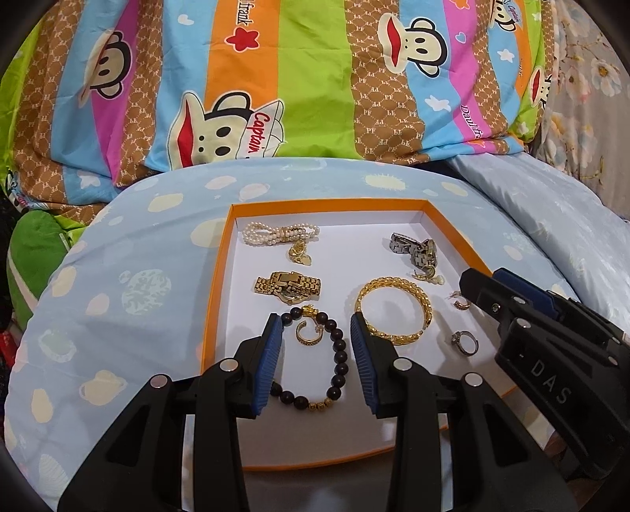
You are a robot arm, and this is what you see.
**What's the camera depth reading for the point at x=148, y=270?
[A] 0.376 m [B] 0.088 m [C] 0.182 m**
C

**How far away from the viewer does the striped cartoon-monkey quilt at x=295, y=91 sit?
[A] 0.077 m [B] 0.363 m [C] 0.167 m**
B

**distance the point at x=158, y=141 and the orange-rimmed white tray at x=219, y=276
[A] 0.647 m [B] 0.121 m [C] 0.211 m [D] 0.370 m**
D

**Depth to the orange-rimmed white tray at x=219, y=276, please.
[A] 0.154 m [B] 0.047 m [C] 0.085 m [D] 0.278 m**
A

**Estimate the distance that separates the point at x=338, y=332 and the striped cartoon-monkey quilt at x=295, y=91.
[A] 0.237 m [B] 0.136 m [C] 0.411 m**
C

